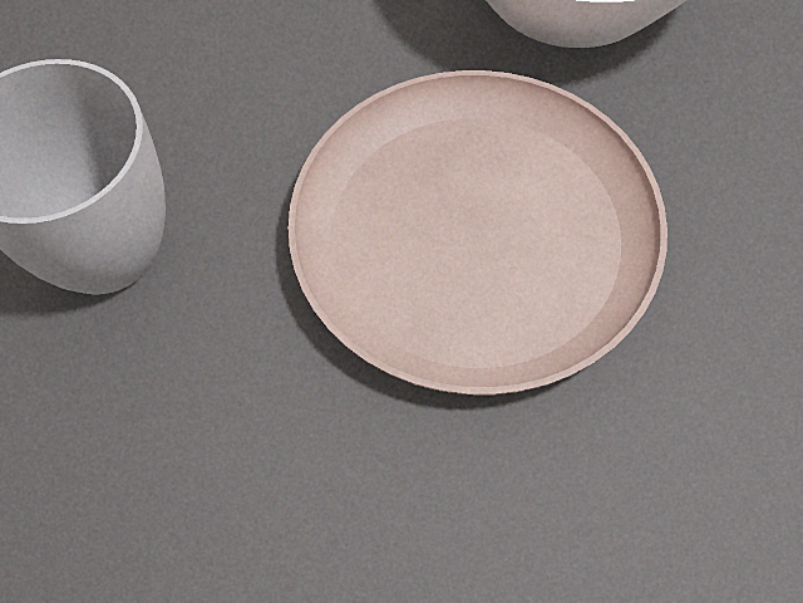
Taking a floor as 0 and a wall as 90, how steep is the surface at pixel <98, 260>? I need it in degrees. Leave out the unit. 84
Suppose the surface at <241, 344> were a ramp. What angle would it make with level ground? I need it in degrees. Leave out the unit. 0
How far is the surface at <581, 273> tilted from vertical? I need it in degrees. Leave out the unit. 90
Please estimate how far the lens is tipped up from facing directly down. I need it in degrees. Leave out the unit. 27
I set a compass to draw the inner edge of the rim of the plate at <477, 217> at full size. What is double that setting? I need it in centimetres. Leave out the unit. 16
